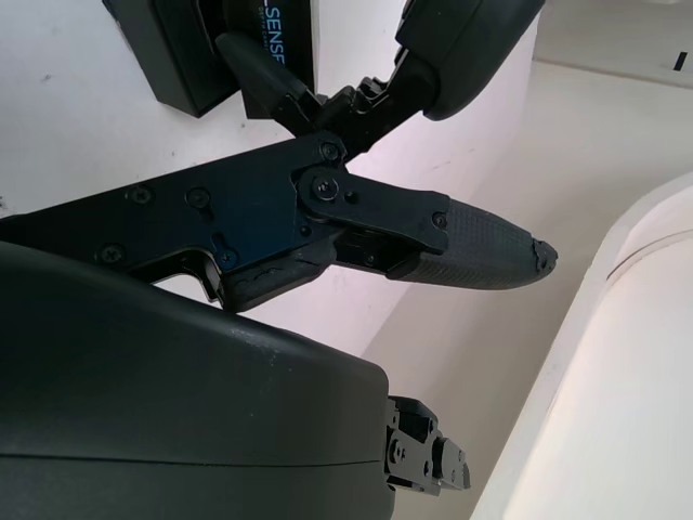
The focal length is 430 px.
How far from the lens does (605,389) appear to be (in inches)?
28.76

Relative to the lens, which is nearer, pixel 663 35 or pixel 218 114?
pixel 218 114

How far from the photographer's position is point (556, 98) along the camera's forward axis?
4.249 ft

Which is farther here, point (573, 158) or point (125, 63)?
point (573, 158)

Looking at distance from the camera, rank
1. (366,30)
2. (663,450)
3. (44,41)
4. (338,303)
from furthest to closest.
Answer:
(663,450), (338,303), (366,30), (44,41)

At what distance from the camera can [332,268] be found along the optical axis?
0.48 metres

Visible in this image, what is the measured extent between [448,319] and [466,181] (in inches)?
13.54

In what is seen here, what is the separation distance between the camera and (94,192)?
23.4 centimetres

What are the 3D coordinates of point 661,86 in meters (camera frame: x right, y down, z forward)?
(0.905, -0.519, 1.248)

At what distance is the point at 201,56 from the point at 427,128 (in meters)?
0.36

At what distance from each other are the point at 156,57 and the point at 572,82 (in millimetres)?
1436

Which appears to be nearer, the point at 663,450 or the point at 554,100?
the point at 663,450

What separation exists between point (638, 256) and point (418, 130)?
0.66 m

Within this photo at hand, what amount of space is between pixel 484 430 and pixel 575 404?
0.17 metres

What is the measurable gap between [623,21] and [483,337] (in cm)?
132.0

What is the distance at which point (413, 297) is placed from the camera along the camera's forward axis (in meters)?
0.98

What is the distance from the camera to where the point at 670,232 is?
896 mm

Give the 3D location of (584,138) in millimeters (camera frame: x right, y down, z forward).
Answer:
(635, -342, 1172)

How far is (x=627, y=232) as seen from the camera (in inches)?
30.20

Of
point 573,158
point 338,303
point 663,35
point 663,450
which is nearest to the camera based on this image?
point 338,303

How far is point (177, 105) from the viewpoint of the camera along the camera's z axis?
22.9cm

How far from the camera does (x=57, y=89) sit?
0.20m

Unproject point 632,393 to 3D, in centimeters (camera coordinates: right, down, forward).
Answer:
(47.3, 22.6, 71.9)
